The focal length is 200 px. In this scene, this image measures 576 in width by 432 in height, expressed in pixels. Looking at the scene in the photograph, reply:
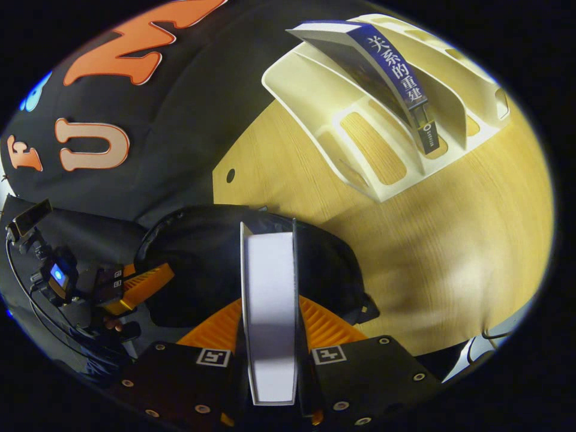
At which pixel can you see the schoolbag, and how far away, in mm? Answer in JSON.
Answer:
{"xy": [203, 264], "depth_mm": 281}

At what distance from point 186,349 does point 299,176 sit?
0.393 meters

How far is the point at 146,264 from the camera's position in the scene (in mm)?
225

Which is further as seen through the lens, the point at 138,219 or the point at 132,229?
the point at 138,219

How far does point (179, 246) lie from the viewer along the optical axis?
10.04 inches

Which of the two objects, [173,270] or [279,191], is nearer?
[173,270]

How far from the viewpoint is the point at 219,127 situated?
55.2 centimetres

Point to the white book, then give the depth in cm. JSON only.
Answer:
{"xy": [269, 300], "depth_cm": 10.5}

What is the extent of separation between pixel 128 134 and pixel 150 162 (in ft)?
0.600

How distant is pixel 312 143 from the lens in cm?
39.2

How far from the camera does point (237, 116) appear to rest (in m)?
0.530

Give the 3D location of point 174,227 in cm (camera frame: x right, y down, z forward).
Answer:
(-15.6, 1.7, 23.6)

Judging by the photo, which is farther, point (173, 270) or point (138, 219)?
point (138, 219)

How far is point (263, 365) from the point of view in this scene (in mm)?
86

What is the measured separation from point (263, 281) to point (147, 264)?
23.2 cm

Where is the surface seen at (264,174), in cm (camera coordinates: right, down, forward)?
(-5.9, -12.4, 49.9)

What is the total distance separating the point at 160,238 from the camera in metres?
0.227

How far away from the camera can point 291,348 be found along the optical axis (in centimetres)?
9.1

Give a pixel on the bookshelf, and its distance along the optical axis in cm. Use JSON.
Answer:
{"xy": [359, 120], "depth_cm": 30.4}

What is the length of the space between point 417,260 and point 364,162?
0.194 m

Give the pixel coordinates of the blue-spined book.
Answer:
(395, 72)
